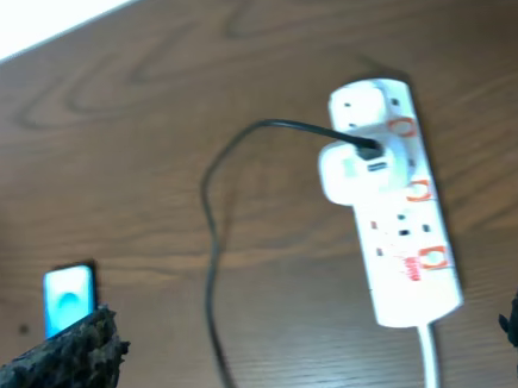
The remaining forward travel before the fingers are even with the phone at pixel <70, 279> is 29.0 centimeters.
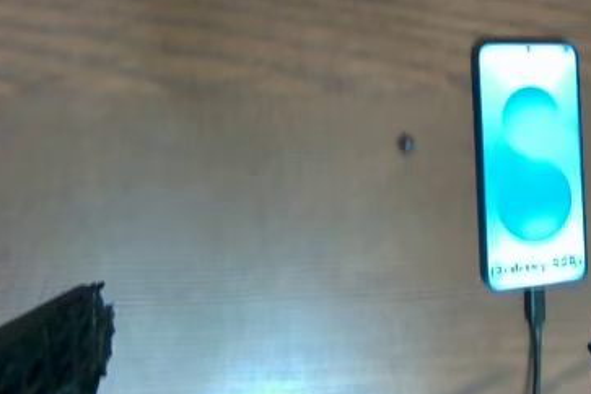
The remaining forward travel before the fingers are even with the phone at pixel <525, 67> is 25.7 centimeters.
